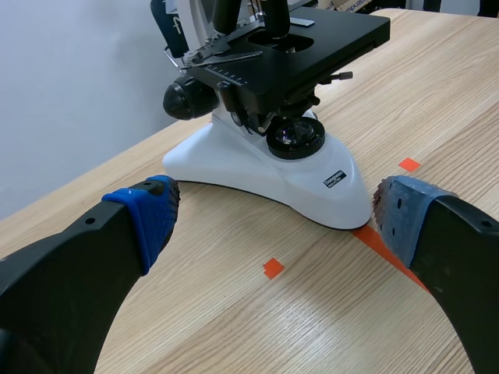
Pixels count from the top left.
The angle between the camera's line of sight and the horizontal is 43°.
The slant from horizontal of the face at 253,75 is 2°.
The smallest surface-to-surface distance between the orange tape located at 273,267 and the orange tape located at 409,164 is 19.5 centimeters.
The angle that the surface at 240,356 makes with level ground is 0°.
